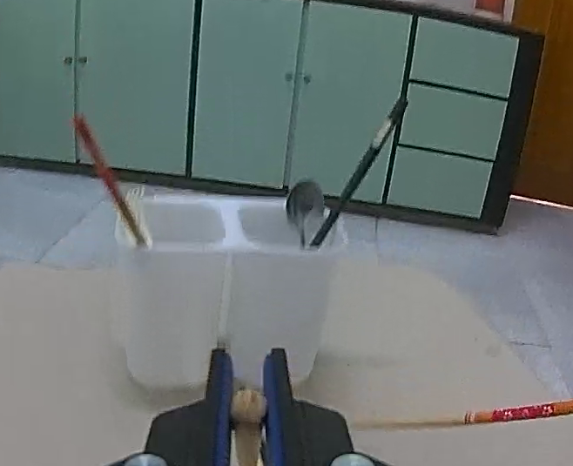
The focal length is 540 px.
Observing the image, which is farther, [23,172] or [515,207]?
[515,207]

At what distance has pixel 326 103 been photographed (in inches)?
70.60

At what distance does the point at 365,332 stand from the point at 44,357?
268 millimetres

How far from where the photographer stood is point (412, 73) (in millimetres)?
1709

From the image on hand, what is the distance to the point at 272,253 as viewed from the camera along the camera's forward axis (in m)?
0.327

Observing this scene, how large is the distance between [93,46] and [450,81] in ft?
4.164

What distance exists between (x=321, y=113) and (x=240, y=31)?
0.394 m

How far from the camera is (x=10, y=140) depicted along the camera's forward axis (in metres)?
1.985

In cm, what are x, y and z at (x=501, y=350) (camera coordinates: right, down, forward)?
(19.6, 10.5, 45.2)

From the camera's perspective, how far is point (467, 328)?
47.9 centimetres

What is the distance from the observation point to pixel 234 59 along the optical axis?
69.29 inches

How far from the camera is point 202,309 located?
1.125 ft

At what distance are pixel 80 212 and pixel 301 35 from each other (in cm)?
95.7

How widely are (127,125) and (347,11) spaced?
2.952 feet

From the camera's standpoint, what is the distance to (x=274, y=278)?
33.7 centimetres

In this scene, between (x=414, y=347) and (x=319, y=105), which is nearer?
(x=414, y=347)

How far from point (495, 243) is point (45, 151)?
1.788 metres

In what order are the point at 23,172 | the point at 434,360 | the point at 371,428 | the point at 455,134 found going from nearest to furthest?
the point at 371,428
the point at 434,360
the point at 455,134
the point at 23,172

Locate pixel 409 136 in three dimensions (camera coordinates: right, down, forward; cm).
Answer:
(42.9, -33.3, 180.6)

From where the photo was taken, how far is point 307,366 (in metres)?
0.392

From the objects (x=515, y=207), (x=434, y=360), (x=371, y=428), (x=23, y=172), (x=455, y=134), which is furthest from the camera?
(x=515, y=207)

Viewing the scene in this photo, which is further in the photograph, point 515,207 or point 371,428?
point 515,207

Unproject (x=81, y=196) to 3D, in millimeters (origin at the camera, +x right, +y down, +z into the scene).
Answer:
(-741, -134, 1841)
